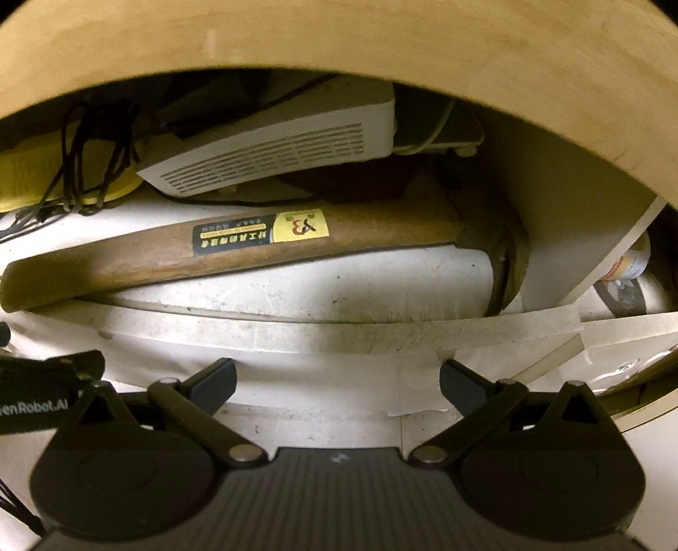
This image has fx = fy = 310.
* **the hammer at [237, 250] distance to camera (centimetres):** 14.1
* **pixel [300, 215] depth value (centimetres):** 15.2
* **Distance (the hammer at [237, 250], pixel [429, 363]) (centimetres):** 10.3
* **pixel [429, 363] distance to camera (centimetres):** 14.0
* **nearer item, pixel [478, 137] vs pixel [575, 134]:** pixel [575, 134]
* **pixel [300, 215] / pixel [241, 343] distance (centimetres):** 6.7
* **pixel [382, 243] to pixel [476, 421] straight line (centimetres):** 11.4
